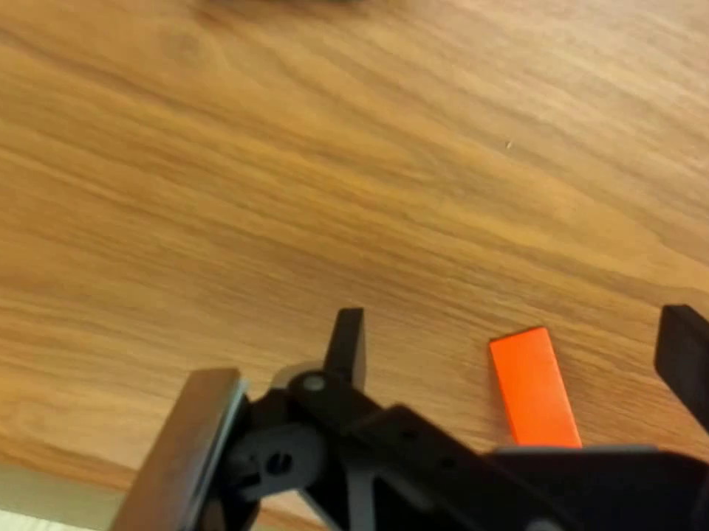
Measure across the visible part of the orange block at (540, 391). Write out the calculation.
Actual size ≈ 3.3 cm
Edge pixels: (502, 402), (564, 385)
Apparent size = √((564 − 502)² + (402 − 385)²) = 64 px
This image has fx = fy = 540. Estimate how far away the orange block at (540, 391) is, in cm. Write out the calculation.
Depth = focal length × actual size / apparent size = 540 × 3.3 / 64 = 27.8 cm
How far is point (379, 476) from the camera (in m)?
0.09
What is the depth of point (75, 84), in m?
0.22
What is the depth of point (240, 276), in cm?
25.5
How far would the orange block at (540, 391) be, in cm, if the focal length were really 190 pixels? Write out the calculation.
Depth = focal length × actual size / apparent size = 190 × 3.3 / 64 = 9.8 cm
